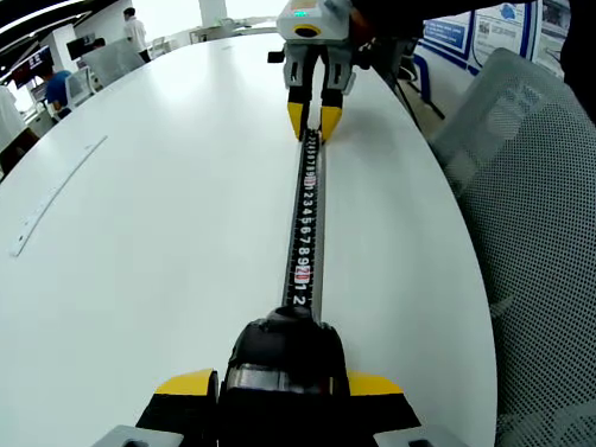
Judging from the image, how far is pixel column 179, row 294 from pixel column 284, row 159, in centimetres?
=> Just about 18.5 centimetres.
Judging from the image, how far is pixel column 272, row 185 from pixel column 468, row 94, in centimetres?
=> Just about 29.1 centimetres.
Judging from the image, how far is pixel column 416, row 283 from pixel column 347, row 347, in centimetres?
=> Just about 7.6 centimetres.
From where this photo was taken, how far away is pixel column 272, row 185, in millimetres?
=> That's 255 millimetres.
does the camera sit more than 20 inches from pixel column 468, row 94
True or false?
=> false
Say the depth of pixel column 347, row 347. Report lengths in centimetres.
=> The camera is 15.1 centimetres from pixel column 347, row 347.
